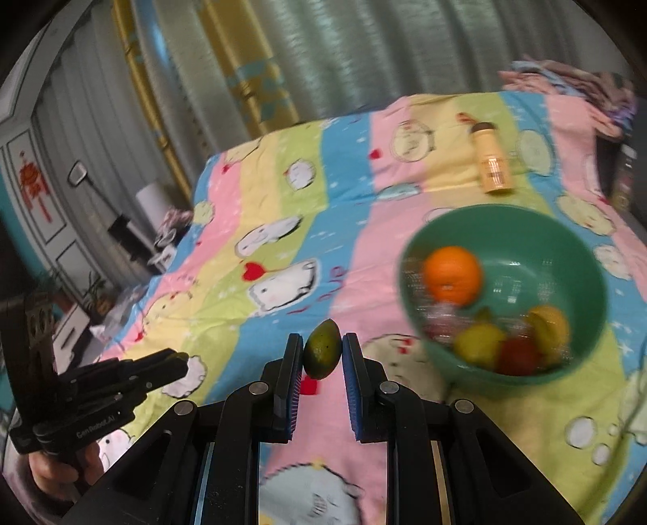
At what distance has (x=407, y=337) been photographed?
237 millimetres

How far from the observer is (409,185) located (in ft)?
1.656

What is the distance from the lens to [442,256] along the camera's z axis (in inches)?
8.88

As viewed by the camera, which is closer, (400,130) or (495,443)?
(495,443)

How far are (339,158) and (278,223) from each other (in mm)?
210

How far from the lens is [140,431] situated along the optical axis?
0.222 metres

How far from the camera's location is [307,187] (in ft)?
1.940

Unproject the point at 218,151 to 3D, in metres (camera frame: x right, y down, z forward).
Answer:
(-0.481, -0.586, 0.995)

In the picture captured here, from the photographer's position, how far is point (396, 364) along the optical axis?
218 millimetres

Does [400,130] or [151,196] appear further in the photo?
[151,196]

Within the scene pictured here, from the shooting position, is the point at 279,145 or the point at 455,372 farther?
the point at 279,145

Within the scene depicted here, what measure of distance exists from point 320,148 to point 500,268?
0.472 meters

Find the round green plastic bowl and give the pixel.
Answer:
[574,238]

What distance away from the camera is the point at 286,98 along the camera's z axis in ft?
2.782

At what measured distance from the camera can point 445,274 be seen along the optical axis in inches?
8.61

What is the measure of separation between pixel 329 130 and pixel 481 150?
352 mm

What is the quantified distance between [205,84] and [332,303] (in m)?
1.161

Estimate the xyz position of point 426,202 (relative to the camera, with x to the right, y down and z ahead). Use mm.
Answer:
(196, -136, 421)
